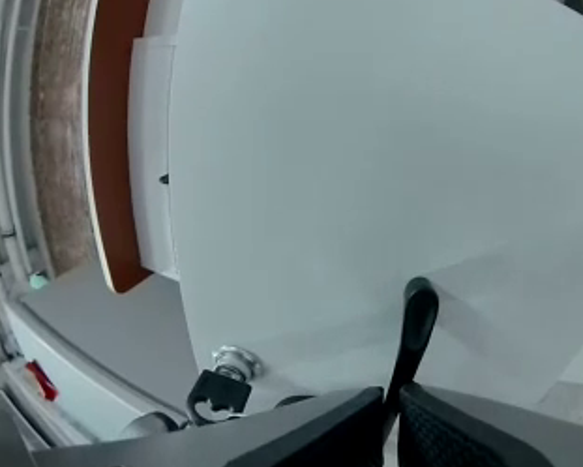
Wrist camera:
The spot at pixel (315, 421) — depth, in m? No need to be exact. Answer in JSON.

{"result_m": 0.07}

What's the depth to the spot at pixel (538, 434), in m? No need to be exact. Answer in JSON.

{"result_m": 0.04}

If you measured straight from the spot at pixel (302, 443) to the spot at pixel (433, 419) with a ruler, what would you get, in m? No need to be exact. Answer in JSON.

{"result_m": 0.04}

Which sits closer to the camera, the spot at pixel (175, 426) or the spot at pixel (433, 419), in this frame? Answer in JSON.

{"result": "spot at pixel (433, 419)"}

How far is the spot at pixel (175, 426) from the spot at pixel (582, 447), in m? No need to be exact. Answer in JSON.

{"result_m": 0.20}

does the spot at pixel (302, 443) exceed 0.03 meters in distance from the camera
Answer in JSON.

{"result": true}

